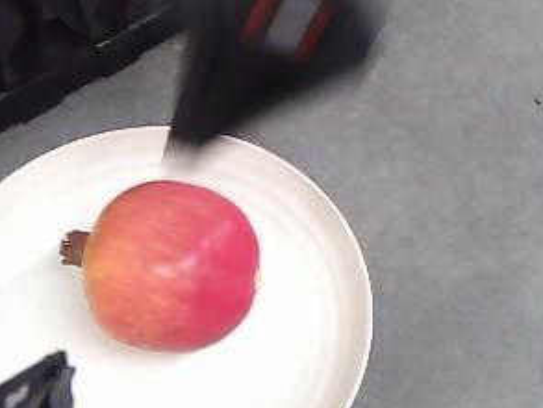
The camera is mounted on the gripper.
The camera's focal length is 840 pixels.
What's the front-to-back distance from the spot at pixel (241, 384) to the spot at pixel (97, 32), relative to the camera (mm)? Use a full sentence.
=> Depth-wise, the spot at pixel (97, 32) exceeds the spot at pixel (241, 384) by 73 mm.
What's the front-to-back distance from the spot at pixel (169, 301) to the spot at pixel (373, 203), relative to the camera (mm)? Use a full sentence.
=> Depth-wise, the spot at pixel (373, 203) exceeds the spot at pixel (169, 301) by 99 mm.
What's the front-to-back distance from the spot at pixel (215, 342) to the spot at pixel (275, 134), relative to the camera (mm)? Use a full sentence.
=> Depth-wise, the spot at pixel (275, 134) exceeds the spot at pixel (215, 342) by 86 mm.
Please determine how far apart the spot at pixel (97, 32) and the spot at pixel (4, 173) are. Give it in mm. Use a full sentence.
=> The distance of the spot at pixel (97, 32) from the spot at pixel (4, 173) is about 92 mm.
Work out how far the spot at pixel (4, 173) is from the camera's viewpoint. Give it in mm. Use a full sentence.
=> The spot at pixel (4, 173) lies at roughly 469 mm from the camera.
